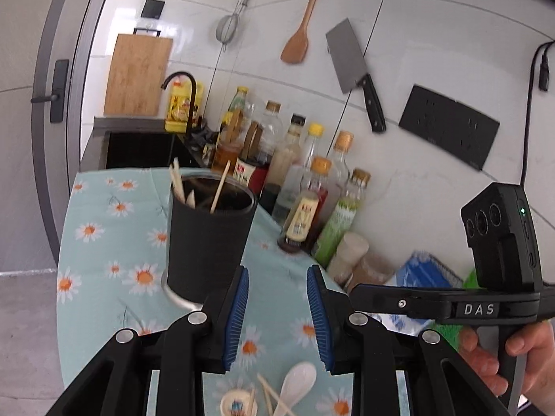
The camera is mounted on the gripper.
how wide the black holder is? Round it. 10 cm
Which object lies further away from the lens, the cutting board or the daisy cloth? The cutting board
